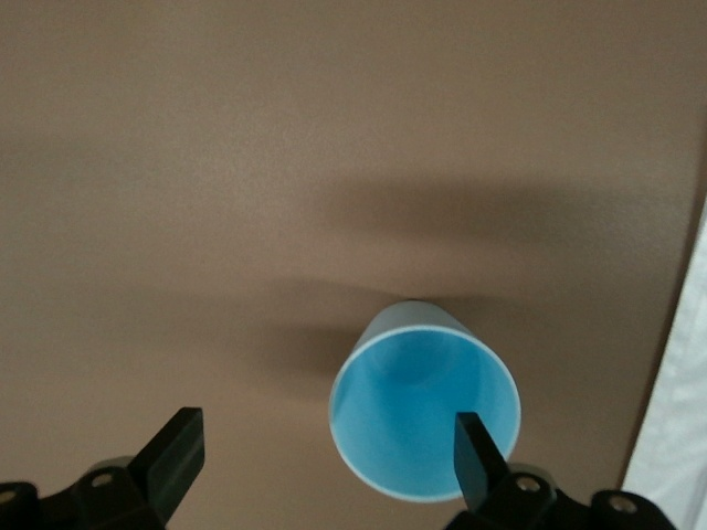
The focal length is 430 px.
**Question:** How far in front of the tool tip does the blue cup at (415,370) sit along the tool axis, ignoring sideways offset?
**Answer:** 9.2 cm

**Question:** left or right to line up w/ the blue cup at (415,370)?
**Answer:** right

